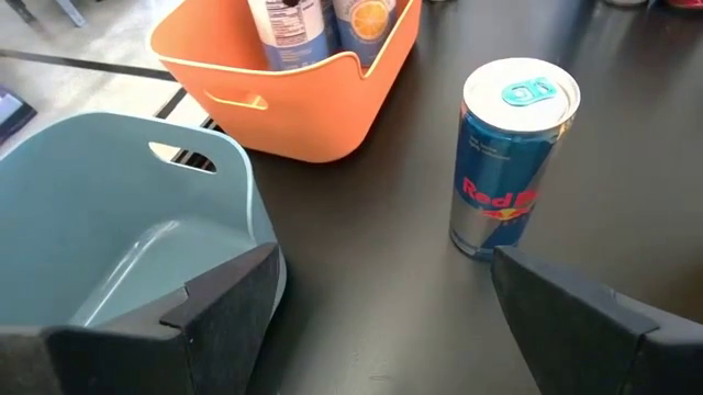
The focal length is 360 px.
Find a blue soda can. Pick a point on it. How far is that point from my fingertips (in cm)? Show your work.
Where the fingertips would meet: pixel (388, 263), depth ≈ 11.0 cm
Blue soda can: pixel (509, 154), depth ≈ 16.8 cm
Ahead = object depth - fingertip depth = 16.8 - 11.0 = 5.8 cm
Right of the fingertips ≈ 6.3 cm
Down from the fingertips ≈ -4.1 cm
Straight-line distance = √(ahead² + right² + down²) = √(5.8² + 6.3² + (-4.1)²) = 9.5 cm
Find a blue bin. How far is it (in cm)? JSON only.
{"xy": [99, 221], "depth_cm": 28.5}
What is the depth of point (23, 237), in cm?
24.4
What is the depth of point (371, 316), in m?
0.26
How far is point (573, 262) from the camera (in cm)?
25.3
